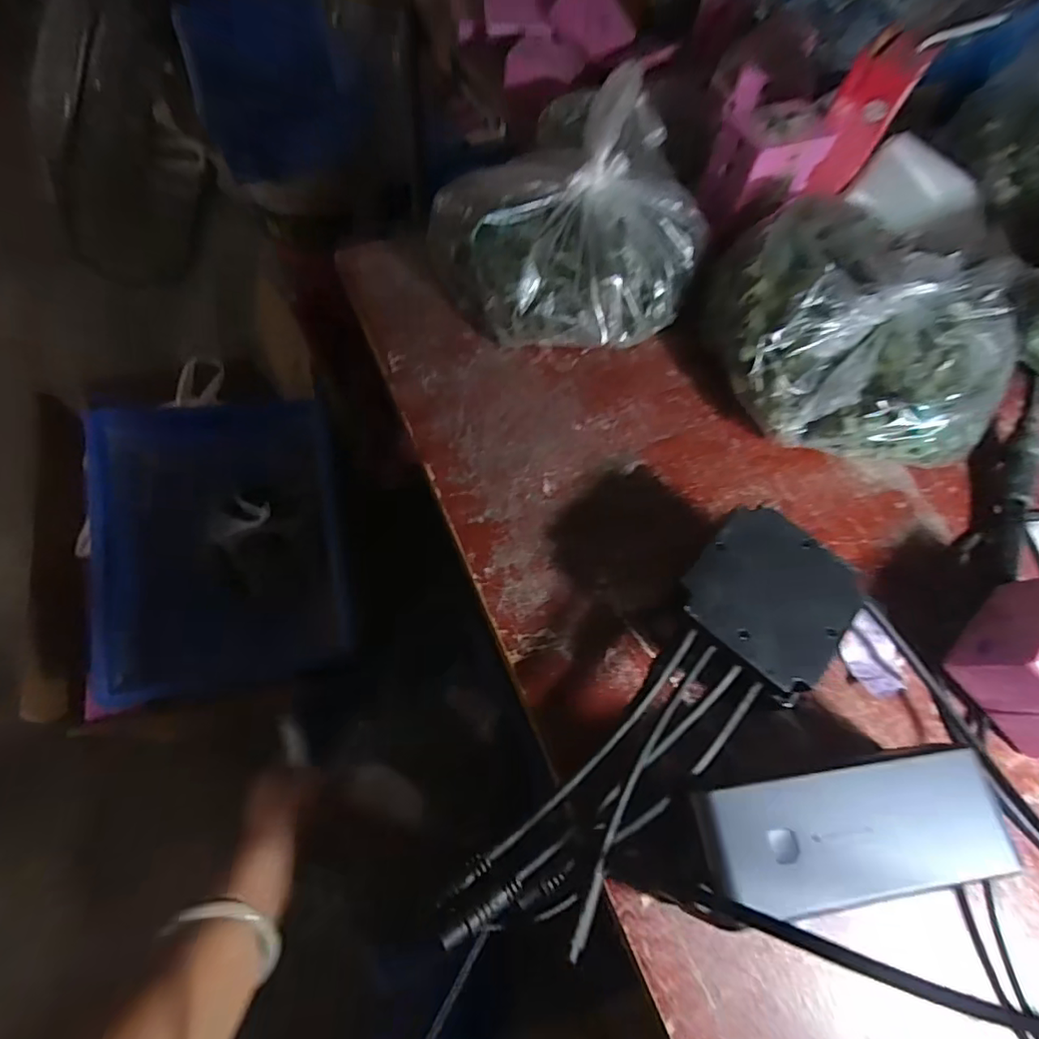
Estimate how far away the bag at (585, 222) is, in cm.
36.5
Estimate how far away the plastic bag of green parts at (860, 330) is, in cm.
37.0
